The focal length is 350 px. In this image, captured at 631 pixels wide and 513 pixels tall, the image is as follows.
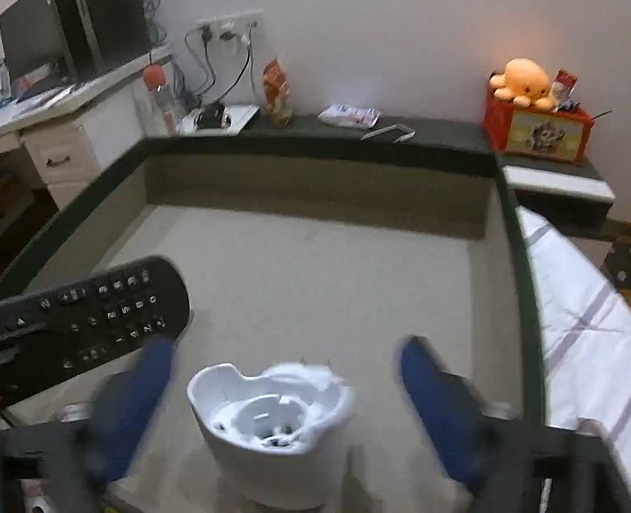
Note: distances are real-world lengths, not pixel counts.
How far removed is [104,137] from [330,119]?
2.254 feet

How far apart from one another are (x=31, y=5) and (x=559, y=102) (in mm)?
1890

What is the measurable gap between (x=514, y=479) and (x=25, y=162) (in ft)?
8.008

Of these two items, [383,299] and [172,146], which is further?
[172,146]

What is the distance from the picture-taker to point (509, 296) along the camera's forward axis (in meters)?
0.146

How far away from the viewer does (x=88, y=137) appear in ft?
2.492

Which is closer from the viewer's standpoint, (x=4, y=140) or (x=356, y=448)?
(x=356, y=448)

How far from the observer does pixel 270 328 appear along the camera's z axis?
18.5cm

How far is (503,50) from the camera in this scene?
0.853 meters

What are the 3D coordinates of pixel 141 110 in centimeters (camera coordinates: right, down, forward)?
(-53.8, -45.7, 94.7)

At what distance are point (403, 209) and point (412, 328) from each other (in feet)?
0.291

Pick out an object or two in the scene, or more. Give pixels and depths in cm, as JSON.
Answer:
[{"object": "desk", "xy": [49, 114], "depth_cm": 68.6}, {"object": "orange plush", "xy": [524, 79], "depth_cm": 74.3}, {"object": "remote", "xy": [90, 315], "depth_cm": 13.1}]

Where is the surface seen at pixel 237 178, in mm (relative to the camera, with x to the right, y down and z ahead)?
(-58, -58, 255)

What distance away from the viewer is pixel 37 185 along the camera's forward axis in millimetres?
1702

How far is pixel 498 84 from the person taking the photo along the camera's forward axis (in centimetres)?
82.0

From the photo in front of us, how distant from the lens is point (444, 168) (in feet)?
0.696

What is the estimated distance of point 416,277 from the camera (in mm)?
202

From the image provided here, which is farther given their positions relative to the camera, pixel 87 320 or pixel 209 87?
pixel 209 87
